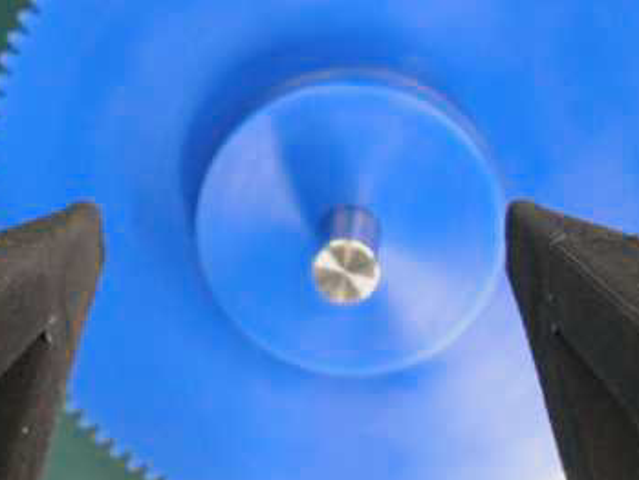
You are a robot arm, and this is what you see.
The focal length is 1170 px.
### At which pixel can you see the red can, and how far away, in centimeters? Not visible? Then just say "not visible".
not visible

